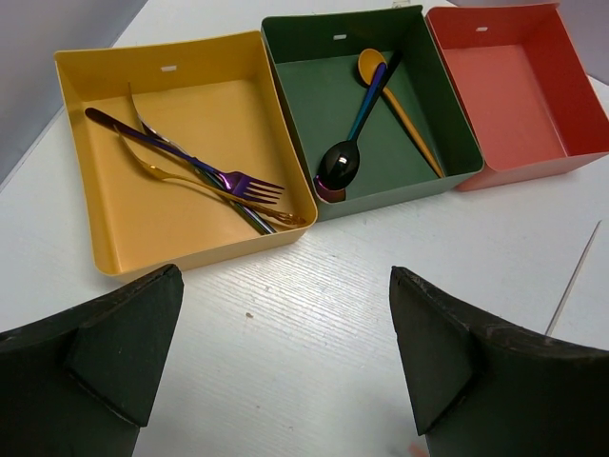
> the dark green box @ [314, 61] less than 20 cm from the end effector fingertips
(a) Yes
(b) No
b
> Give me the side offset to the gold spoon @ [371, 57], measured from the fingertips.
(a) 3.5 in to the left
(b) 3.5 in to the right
b
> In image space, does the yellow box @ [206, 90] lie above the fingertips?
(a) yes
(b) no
a
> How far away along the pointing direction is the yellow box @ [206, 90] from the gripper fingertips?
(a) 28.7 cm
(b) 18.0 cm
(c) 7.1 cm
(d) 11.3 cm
a
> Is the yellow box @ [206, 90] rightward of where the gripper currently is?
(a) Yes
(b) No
b
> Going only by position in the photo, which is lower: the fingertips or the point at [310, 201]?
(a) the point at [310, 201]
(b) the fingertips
b
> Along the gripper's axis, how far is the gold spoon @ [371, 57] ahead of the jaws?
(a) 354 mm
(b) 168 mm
a
